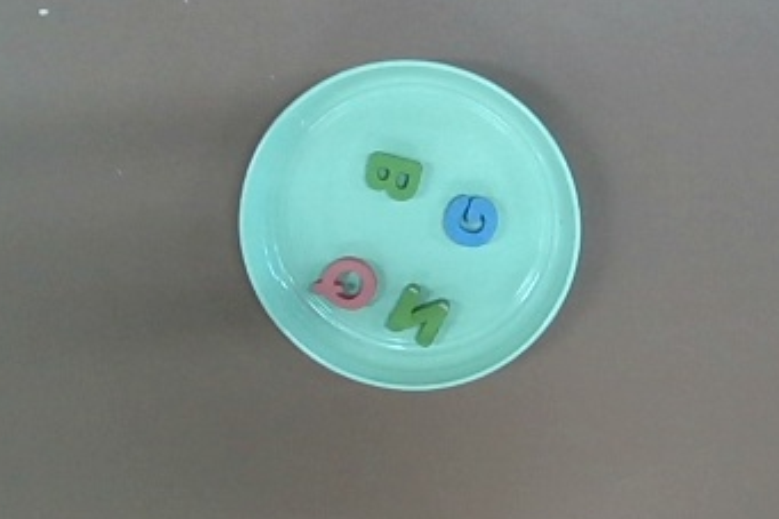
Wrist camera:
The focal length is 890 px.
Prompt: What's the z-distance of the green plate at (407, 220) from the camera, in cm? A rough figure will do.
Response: 54 cm.

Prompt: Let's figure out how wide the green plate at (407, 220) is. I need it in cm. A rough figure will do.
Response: 20 cm.

